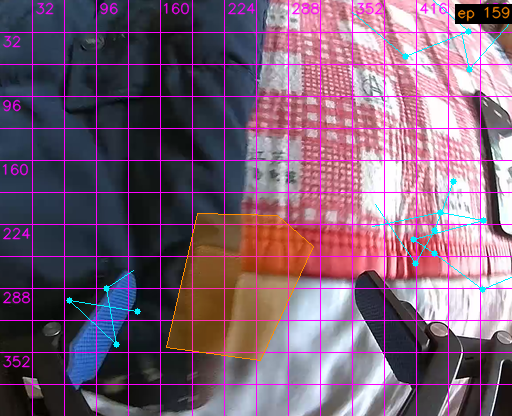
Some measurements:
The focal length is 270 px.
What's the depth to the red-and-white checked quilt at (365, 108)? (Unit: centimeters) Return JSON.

{"estimate_cm": 18.4}

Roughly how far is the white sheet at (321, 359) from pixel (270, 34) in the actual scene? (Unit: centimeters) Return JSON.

{"estimate_cm": 24.4}

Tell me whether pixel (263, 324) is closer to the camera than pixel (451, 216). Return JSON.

{"estimate": true}

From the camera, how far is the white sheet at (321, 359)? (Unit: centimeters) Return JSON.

{"estimate_cm": 14.0}

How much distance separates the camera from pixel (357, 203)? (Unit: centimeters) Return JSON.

{"estimate_cm": 16.4}

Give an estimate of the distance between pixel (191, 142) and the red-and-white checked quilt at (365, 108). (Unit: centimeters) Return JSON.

{"estimate_cm": 13.4}

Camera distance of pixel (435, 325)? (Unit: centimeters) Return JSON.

{"estimate_cm": 6.7}

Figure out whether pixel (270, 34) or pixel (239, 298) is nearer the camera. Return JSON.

{"estimate": "pixel (239, 298)"}

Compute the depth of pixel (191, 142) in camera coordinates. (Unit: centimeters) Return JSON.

{"estimate_cm": 13.7}

